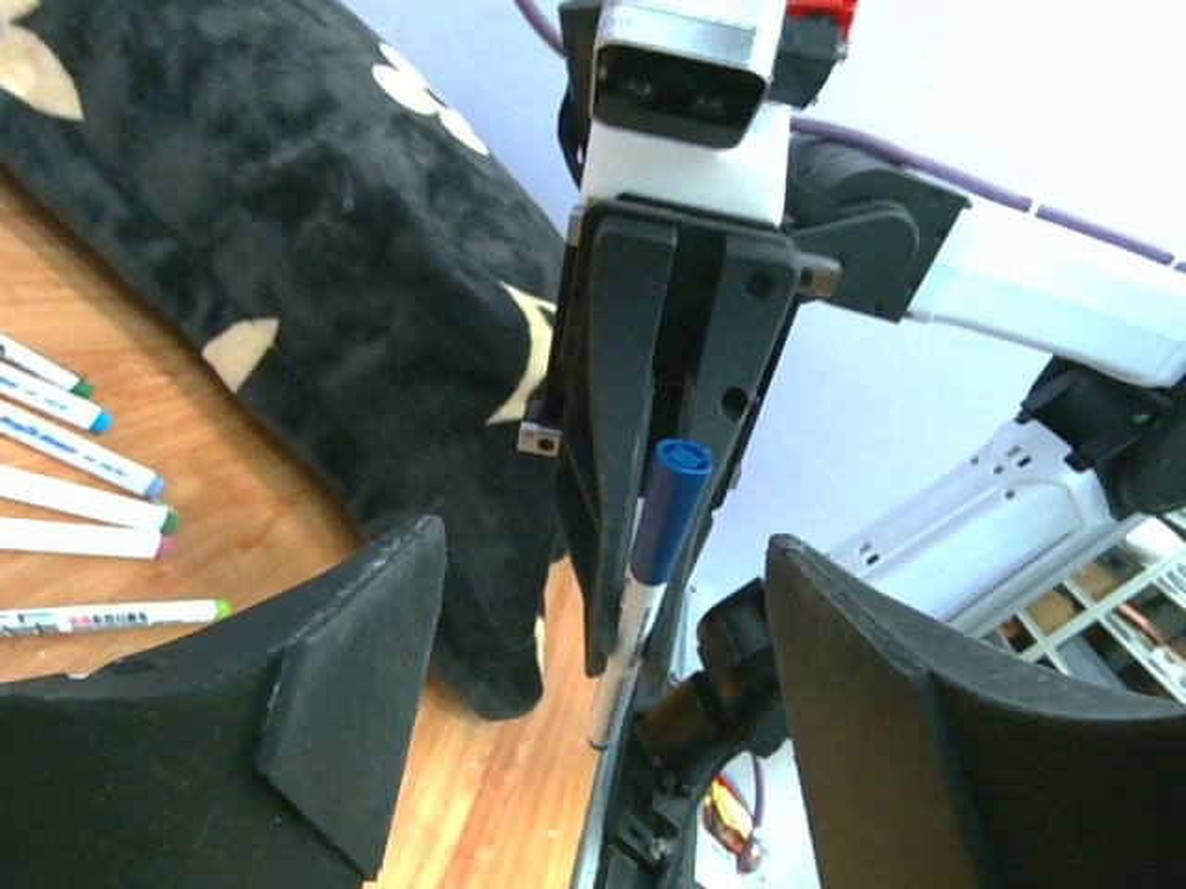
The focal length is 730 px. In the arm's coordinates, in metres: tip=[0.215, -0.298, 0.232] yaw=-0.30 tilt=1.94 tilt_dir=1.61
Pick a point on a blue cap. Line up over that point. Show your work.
Blue cap: at (671, 497)
Spot straight below the gripper: (600, 541)
Error right in the picture ≈ 0.006 m
Error up in the picture ≈ 0.006 m
Picture right, in the arm's axes = (cos(yaw), sin(yaw)) = (cos(-0.30), sin(-0.30)) = (0.955, -0.296)
Picture up, in the arm's axes = (-sin(yaw), cos(yaw)) = (0.296, 0.955)
Move = error right × picture right + error up × picture up = 0.006 × (0.955, -0.296) + 0.006 × (0.296, 0.955) = (0.008, 0.004) m
Goal = tip + move = (0.215, -0.298) + (0.008, 0.004) = (0.223, -0.294) m
Length of the move = √(0.008² + 0.004²) = 0.009 m
Already lined up (within 0.02 m)? 0.009 < 0.02, so yes
